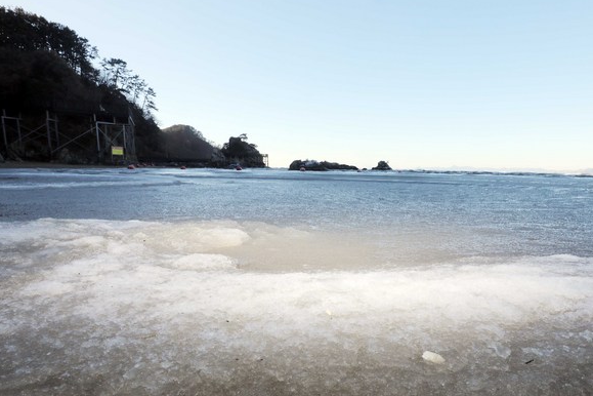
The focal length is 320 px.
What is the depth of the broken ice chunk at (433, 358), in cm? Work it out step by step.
Opposite edges: (421, 354), (445, 361)
Physical size ≈ 13.3 cm
Size in pixels = √((445 − 421)² + (361 − 354)²) = 25 px
Distance = focal length × physical size / size in pixels = 320 × 13.3 / 25 = 170.2 cm
